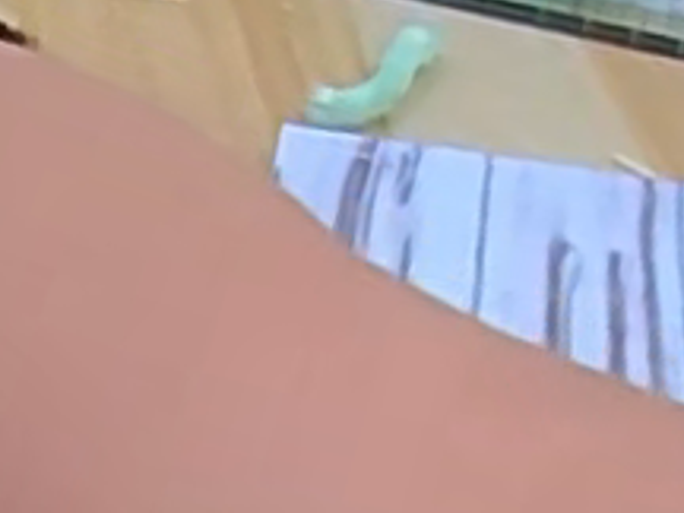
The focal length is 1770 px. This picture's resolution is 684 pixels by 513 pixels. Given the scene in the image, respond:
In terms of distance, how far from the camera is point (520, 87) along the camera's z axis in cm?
35.8

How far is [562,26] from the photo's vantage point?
364 mm

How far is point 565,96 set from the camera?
1.173ft

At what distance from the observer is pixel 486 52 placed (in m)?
0.360
